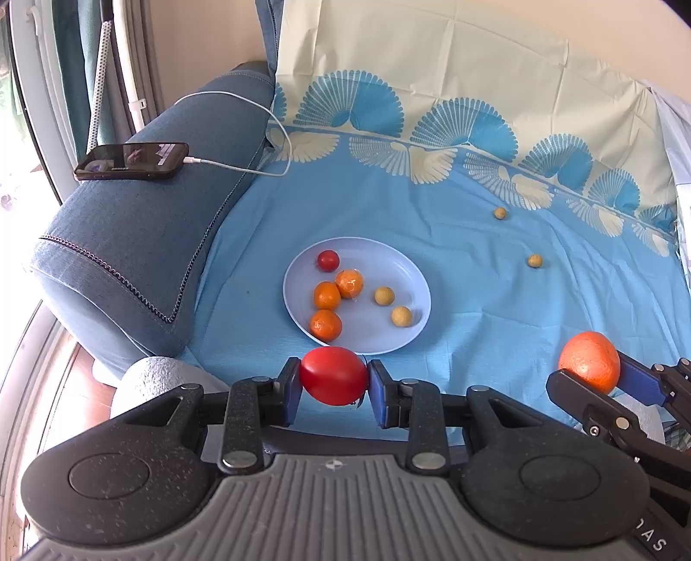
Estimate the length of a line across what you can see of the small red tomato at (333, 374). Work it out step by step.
Real span ≈ 2.7 cm
Edges: (333, 346), (333, 404)
Apparent span = 404 − 346 = 58 px
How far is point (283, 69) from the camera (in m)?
0.613
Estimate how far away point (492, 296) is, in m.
0.464
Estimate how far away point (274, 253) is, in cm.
47.9
